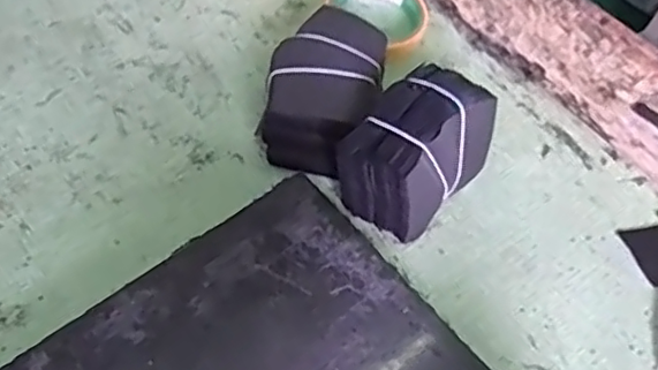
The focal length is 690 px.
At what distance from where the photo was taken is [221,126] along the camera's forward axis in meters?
0.52

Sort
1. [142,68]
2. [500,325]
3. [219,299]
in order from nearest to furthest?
[219,299] < [500,325] < [142,68]

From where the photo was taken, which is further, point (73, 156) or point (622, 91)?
point (622, 91)

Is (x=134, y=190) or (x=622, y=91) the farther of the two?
(x=622, y=91)

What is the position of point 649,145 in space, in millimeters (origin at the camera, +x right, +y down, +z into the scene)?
(245, -30, 555)

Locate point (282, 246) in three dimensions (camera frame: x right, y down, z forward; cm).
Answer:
(-3.0, 4.0, 44.6)

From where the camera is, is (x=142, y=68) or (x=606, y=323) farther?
(x=142, y=68)

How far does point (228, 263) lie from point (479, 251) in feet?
0.60

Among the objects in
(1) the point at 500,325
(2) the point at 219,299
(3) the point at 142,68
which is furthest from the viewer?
(3) the point at 142,68

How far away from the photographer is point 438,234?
1.650 ft

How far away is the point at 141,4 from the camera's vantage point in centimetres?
59.0

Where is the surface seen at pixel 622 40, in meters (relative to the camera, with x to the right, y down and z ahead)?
(0.215, -0.106, 0.532)

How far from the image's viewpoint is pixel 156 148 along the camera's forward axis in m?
0.51

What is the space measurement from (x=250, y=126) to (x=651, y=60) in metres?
0.29

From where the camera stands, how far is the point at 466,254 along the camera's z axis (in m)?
0.50

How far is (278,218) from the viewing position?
0.46 meters

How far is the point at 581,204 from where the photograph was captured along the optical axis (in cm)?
54.0

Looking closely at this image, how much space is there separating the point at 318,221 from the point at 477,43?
262mm

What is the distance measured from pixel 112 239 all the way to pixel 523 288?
0.28 meters

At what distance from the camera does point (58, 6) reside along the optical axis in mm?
568

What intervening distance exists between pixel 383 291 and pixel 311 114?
132 mm

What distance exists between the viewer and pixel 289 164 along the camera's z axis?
50.3 centimetres

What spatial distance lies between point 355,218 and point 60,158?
0.22 meters
